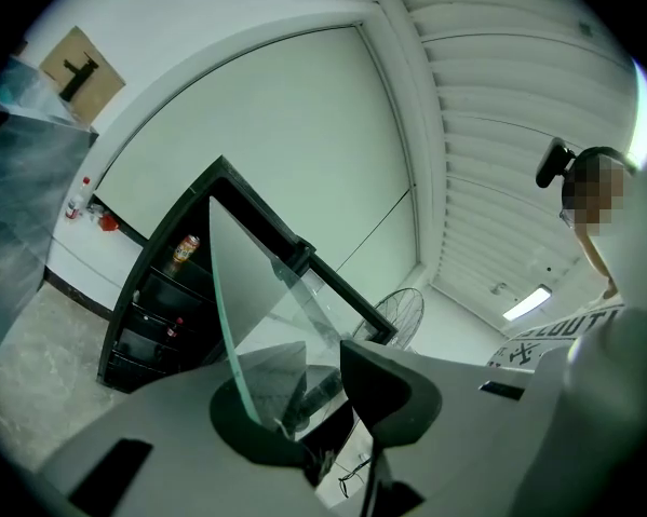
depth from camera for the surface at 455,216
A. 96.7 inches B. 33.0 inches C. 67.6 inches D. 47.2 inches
C
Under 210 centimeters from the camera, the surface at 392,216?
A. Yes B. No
A
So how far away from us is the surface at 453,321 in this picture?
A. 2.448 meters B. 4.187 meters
A
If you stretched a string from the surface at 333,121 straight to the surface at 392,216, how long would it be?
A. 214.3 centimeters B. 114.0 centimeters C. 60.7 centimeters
B
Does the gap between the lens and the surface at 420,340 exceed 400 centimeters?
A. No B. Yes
A
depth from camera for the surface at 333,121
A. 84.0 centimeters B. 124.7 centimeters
A
